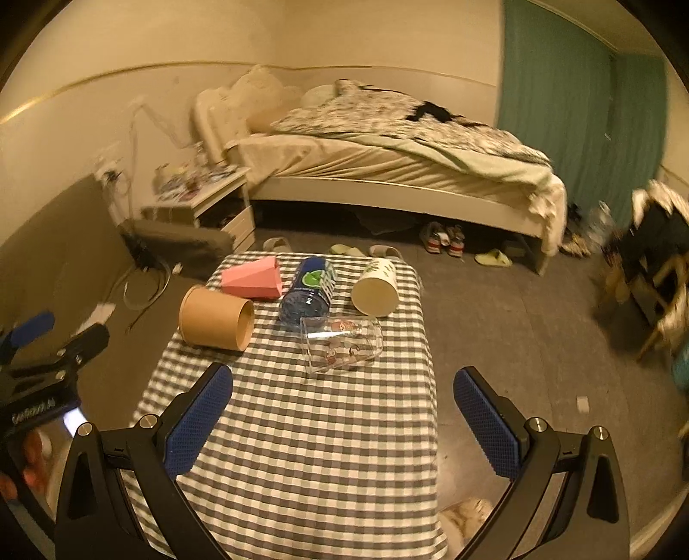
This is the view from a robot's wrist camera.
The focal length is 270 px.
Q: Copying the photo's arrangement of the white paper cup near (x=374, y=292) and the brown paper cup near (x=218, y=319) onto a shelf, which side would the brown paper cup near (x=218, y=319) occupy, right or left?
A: Left
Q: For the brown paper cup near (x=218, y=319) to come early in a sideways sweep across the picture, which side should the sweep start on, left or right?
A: Left
